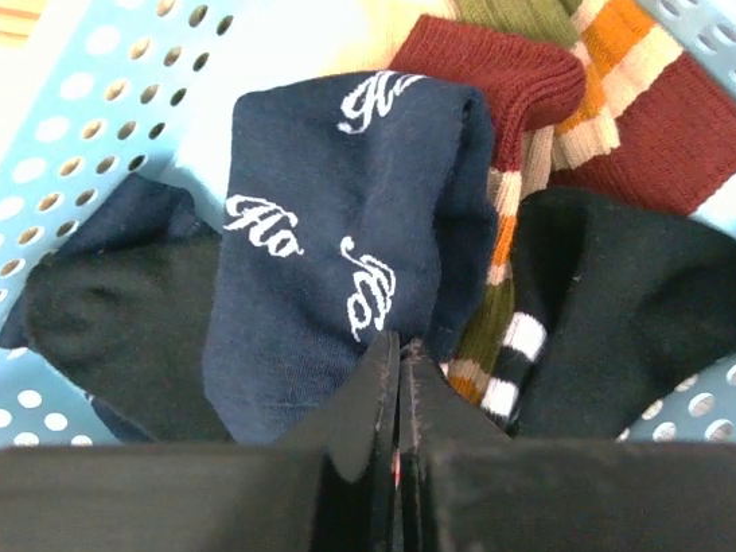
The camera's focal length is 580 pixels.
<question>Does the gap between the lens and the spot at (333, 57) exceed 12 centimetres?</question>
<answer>yes</answer>
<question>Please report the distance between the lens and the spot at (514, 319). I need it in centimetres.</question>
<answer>15.8 centimetres</answer>
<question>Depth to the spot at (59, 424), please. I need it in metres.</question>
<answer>0.258 metres</answer>
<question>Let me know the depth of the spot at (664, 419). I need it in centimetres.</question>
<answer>18.2 centimetres</answer>
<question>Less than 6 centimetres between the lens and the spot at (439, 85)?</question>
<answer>no</answer>
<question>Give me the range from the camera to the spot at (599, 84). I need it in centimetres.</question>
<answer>17.0 centimetres</answer>
